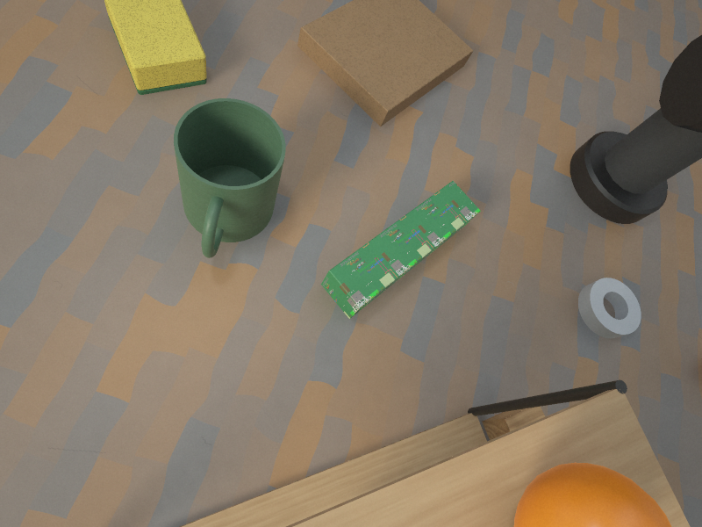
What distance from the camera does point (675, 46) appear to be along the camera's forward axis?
76.6cm

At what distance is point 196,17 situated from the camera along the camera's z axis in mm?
537

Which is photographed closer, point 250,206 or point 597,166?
point 250,206

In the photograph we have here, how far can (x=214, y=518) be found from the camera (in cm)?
35.3

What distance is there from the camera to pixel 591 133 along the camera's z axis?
635mm

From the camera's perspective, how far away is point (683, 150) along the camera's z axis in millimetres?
487

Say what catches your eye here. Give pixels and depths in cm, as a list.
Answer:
- mug (228, 159): 46.2 cm
- box (383, 53): 55.2 cm

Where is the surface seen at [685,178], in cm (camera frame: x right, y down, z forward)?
(46.8, -11.8, 64.9)

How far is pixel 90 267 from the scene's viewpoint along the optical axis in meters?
0.405

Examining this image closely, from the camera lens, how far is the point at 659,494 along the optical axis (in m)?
0.258

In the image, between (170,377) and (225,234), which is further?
(225,234)

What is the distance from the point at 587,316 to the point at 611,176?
18.0 cm

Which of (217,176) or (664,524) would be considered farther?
(217,176)

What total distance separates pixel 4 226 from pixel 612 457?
48.6cm

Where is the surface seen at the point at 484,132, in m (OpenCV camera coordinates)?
(0.169, -0.165, 0.585)

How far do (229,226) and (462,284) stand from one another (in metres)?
0.247

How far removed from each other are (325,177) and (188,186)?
16.4 cm

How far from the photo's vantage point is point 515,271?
517mm
